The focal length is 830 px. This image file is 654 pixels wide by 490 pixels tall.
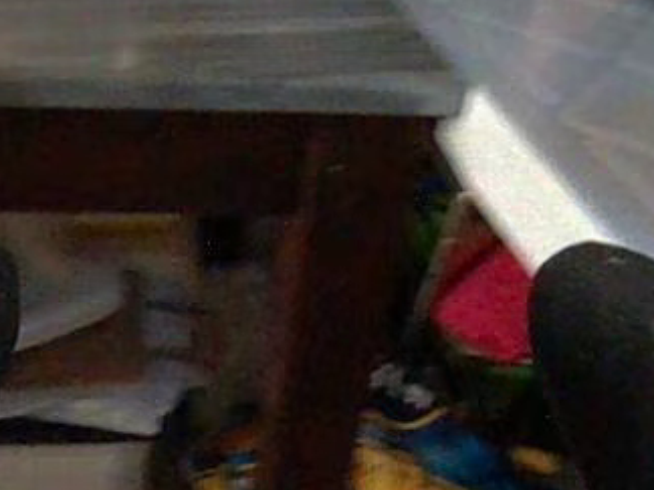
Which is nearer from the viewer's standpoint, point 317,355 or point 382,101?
point 382,101

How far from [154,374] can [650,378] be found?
80.2 centimetres

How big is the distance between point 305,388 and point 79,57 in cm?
26.0

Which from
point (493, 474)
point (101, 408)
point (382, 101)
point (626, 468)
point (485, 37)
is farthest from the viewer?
point (493, 474)

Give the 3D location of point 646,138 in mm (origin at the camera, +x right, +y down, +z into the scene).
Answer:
(145, -49, 396)

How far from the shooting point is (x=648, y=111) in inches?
16.70

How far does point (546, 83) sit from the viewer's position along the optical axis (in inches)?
17.40

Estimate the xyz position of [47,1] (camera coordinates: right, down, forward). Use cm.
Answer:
(-16.3, -14.3, 46.6)

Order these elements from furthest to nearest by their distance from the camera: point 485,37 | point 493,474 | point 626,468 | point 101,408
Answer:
point 493,474
point 101,408
point 485,37
point 626,468

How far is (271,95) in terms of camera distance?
0.402 meters

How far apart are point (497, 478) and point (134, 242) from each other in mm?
502

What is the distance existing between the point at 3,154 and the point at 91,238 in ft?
1.829

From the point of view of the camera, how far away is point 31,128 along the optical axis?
39.9 centimetres

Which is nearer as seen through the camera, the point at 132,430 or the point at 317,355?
the point at 317,355

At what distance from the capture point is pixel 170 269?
0.975 m

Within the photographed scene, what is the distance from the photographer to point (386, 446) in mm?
961

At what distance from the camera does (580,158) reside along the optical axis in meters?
0.368

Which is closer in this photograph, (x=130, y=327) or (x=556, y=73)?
(x=556, y=73)

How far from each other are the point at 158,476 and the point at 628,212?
0.808m

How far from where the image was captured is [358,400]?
0.558 metres

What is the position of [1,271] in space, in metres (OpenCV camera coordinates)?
(-0.038, 0.003, 0.092)

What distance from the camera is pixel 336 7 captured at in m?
0.511
